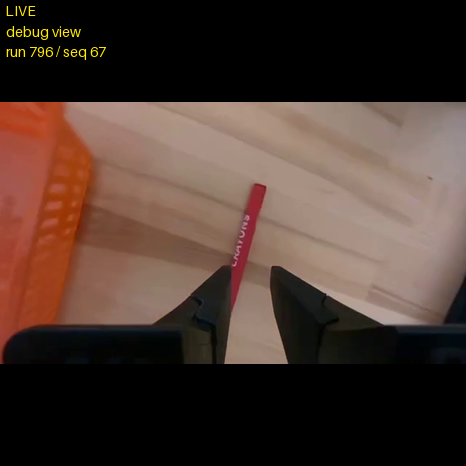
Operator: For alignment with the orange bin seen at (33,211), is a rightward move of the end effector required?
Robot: Nope.
